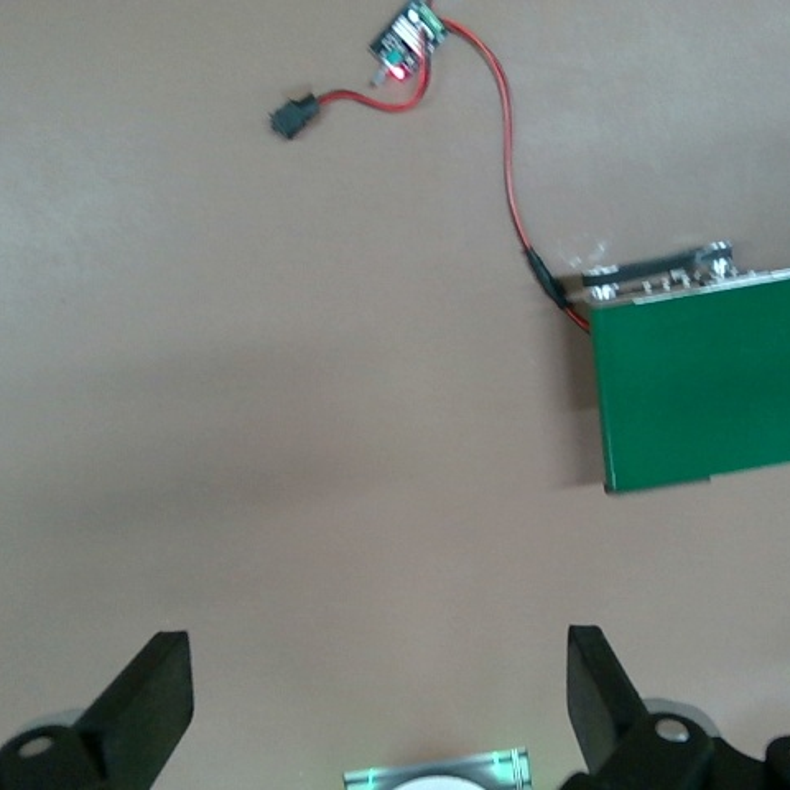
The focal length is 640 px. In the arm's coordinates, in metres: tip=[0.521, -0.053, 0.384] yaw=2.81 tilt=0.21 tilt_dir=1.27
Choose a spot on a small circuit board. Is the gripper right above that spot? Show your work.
Small circuit board: pixel (397, 48)
Going straight down, the gripper lands at: (407, 339)
Gap right in the picture ≈ -0.002 m
Gap up in the picture ≈ 0.221 m
Picture right, in the arm's axes = (cos(yaw), sin(yaw)) = (cos(2.81), sin(2.81)) = (-0.946, 0.326)
Picture up, in the arm's axes = (-sin(yaw), cos(yaw)) = (-0.326, -0.946)
Move = gap right * picture right + gap up * picture up = -0.002 * (-0.946, 0.326) + 0.221 * (-0.326, -0.946) = (-0.070, -0.210) m
Goal = tip + move = (0.521, -0.053) + (-0.070, -0.210) = (0.451, -0.263) m
Distance to move = sqrt((-0.070)^2 + (-0.210)^2) = 0.221 m
Lined up (within 0.02 m)? 0.221 >= 0.02, so no
